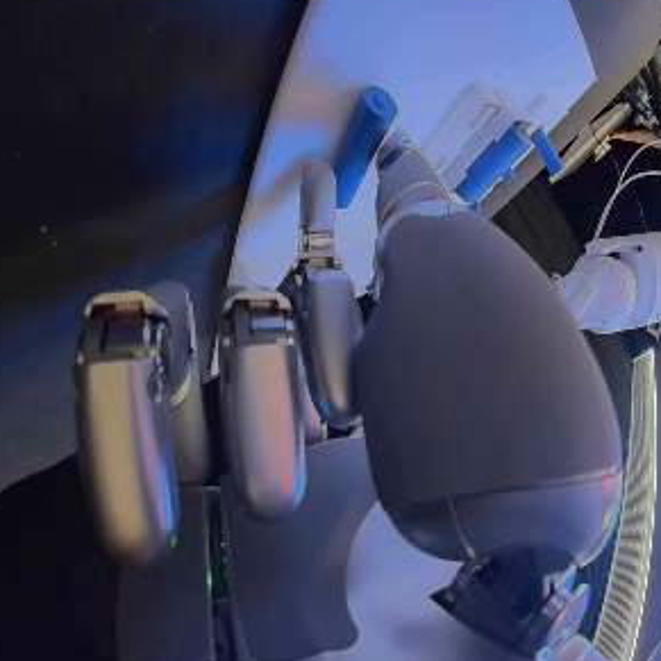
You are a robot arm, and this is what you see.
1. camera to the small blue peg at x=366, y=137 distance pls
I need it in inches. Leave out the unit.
4.0
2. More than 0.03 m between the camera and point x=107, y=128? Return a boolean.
true
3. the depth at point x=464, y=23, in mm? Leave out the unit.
85
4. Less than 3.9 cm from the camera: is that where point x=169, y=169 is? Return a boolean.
false
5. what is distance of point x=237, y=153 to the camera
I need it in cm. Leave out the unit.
10.1
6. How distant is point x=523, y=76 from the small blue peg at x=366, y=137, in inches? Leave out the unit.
5.5
